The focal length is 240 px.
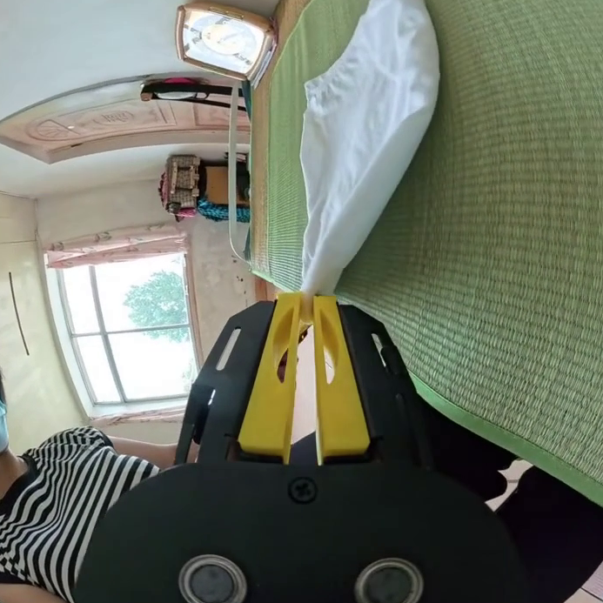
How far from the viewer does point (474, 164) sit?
158 millimetres

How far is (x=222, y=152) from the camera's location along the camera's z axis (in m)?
2.070

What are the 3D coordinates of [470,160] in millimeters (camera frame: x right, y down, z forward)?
(149, -125, 161)

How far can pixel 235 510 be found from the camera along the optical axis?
0.130ft

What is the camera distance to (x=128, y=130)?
137.2 cm

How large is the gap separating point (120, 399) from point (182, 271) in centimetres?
277.1

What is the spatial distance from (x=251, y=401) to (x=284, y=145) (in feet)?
2.145

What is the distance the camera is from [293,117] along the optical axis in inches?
19.07

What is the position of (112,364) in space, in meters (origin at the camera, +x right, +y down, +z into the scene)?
(-3.180, 1.044, 3.252)

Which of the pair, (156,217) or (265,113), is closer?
(265,113)

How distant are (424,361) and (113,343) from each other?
436.3 cm

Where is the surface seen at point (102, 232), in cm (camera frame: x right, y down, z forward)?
(-264.4, -91.3, 248.4)

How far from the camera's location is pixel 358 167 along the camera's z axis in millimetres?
284

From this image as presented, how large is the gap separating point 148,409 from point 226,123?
427.8 cm

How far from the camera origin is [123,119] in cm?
116.7

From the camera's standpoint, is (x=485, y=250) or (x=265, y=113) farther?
(x=265, y=113)

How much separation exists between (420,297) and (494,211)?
0.111m

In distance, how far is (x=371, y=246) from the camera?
29.6cm

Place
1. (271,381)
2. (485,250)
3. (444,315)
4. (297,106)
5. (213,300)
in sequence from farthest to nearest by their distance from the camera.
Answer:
1. (213,300)
2. (297,106)
3. (444,315)
4. (485,250)
5. (271,381)

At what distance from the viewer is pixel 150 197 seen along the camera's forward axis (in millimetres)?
2614

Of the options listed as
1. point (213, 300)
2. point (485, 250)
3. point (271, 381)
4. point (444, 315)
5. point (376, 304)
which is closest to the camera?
point (271, 381)

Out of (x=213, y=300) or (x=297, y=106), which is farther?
(x=213, y=300)

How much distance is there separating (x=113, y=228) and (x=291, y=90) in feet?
10.613
